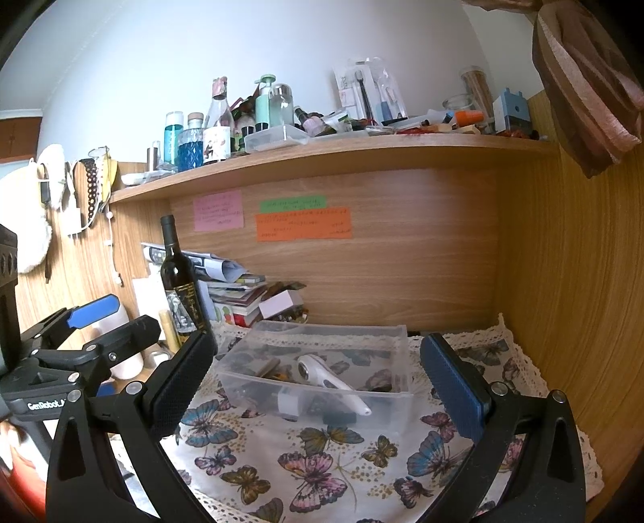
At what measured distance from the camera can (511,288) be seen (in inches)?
13.69

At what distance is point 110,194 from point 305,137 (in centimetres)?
41.5

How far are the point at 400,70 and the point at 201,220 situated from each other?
1.889 feet

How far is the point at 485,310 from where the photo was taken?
0.45 metres

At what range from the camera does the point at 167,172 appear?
0.35 metres

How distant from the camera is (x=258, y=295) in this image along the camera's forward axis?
494mm

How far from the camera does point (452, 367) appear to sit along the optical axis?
7.7 cm

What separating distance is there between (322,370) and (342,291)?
0.688 ft

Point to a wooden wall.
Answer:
[564,282]

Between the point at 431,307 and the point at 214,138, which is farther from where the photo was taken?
the point at 431,307

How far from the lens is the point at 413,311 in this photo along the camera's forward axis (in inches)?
19.37

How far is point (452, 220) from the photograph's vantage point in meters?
0.43

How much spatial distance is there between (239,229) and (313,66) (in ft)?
1.36

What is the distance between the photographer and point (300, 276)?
1.759 ft

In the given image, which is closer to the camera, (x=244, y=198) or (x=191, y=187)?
(x=191, y=187)

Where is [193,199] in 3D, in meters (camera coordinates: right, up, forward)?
(-0.302, 0.166, 0.548)

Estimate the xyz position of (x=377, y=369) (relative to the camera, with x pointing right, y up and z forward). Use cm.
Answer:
(10.2, -17.1, 37.9)

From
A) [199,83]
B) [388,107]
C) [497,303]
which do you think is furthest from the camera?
[199,83]
